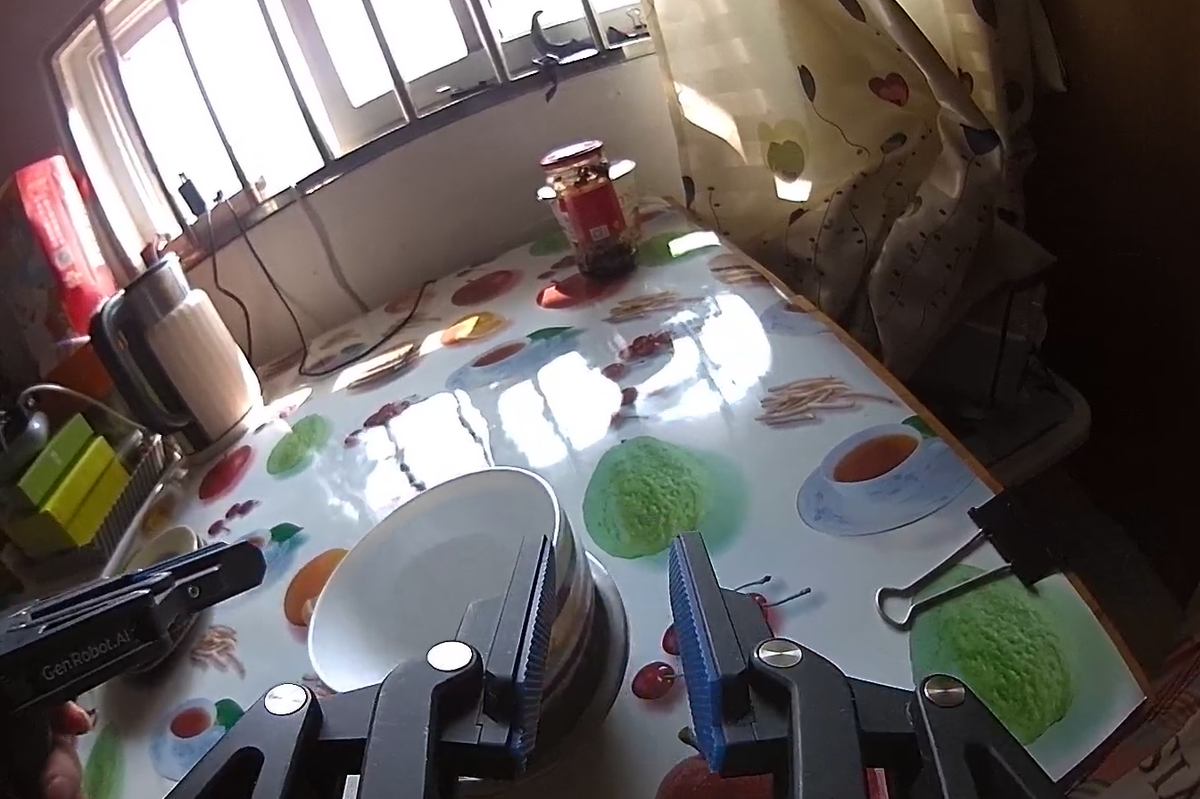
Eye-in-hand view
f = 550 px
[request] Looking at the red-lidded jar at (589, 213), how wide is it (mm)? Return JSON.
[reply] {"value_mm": 62}
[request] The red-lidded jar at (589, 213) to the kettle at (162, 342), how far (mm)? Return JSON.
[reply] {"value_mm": 500}
